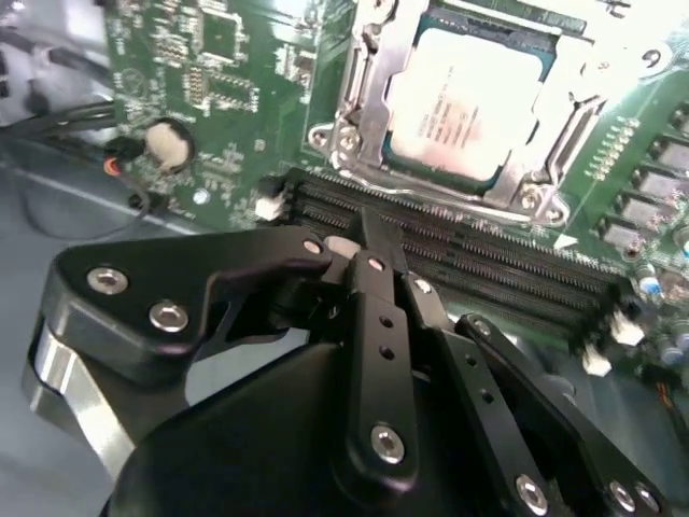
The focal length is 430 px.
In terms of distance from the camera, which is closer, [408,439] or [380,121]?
[408,439]

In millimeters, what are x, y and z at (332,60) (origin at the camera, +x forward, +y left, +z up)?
(152, 4, 70)

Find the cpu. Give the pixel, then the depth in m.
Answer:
(469,103), 0.140 m

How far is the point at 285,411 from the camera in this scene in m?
0.071

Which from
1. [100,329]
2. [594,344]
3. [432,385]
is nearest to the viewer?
[100,329]

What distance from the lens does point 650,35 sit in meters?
0.122

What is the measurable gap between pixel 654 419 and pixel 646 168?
0.353ft

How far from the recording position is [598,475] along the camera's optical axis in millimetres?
82

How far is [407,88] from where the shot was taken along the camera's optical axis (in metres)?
0.143

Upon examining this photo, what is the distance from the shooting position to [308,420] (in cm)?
7.2

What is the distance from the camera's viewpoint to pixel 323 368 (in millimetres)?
85

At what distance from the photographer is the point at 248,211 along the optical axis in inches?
7.97

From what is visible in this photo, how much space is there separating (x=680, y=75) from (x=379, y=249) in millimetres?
103

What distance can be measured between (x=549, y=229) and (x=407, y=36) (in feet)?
0.293

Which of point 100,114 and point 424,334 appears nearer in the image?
point 424,334

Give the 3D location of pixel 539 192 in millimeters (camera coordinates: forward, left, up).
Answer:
(152, -71, 23)

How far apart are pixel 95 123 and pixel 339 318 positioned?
180mm

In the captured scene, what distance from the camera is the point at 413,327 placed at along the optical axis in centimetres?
11.1
